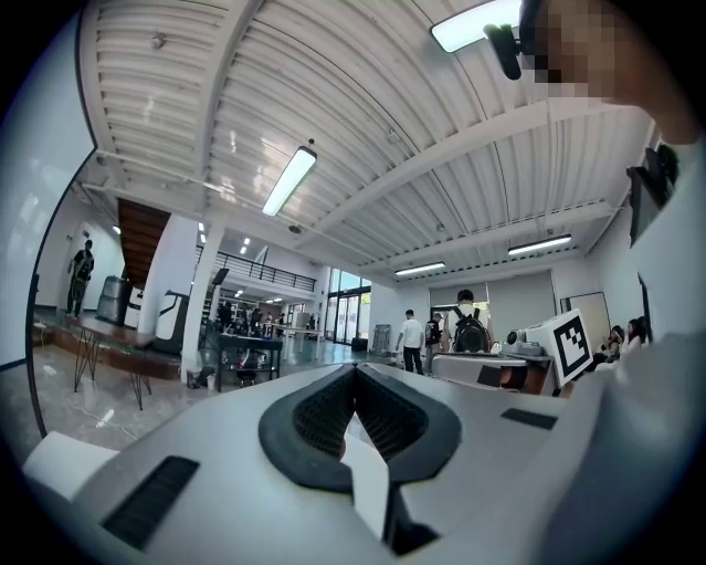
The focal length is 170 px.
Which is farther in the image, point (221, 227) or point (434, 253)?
point (434, 253)

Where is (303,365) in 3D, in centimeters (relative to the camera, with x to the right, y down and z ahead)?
(-108.8, 181.9, 334.4)

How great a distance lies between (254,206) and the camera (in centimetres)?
238.7

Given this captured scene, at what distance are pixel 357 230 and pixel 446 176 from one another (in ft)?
5.639

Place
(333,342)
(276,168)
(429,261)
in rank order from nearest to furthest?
(276,168) < (429,261) < (333,342)

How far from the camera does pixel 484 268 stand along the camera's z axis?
3886 millimetres

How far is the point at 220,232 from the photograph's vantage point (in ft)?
7.912

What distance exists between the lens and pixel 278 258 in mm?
5470

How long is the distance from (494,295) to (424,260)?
2.315 m

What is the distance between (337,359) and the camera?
4.077 metres

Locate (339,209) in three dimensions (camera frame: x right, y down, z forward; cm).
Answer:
(-19.1, -105.4, 228.2)

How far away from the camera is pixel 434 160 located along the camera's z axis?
1.282 metres

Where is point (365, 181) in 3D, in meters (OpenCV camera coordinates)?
(0.150, -1.243, 1.869)

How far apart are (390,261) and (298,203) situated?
245.1 cm

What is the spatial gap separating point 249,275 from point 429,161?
6.767 metres

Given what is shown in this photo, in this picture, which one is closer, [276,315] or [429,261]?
[429,261]

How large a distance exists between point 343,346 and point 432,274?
385.1 centimetres

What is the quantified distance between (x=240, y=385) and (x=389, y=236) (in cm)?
373.9

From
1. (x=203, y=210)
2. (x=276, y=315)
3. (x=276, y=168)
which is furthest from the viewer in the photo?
(x=276, y=315)

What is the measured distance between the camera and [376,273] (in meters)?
4.911

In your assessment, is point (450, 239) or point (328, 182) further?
point (450, 239)

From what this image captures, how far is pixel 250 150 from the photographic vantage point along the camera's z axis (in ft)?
4.644

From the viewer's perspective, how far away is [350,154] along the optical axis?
4.951 feet
